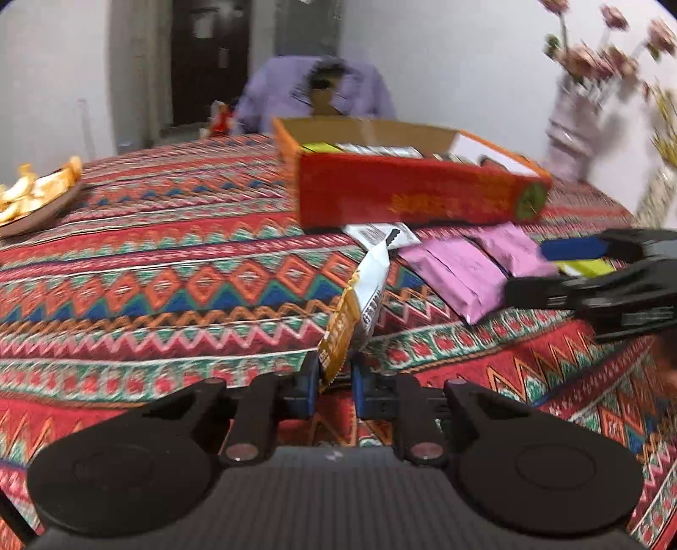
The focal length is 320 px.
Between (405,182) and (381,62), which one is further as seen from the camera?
(381,62)

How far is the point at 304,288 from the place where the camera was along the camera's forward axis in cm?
23.1

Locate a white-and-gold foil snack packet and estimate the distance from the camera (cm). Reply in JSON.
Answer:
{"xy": [360, 305], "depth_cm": 12.1}

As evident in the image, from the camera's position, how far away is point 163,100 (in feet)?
10.691

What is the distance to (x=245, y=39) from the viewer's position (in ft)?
10.712

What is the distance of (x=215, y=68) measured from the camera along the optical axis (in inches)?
134.50

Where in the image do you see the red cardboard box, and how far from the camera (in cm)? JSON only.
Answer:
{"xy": [417, 197], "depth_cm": 28.6}

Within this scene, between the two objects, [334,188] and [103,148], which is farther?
[103,148]

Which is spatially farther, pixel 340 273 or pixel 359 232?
pixel 359 232

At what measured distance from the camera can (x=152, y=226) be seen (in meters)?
0.283

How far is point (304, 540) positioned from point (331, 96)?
1264mm

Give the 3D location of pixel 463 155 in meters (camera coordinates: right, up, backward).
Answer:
(0.214, 0.213, -0.474)

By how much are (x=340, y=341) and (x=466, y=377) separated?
0.105 metres

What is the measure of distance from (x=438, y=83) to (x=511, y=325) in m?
1.456

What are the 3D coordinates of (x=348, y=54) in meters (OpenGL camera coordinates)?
(0.100, 1.932, -2.180)

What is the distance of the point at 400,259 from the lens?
0.269 metres

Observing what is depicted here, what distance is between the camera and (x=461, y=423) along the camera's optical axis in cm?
7.6

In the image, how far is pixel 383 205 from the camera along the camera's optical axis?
0.282 m

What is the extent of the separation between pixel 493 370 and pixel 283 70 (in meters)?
1.210
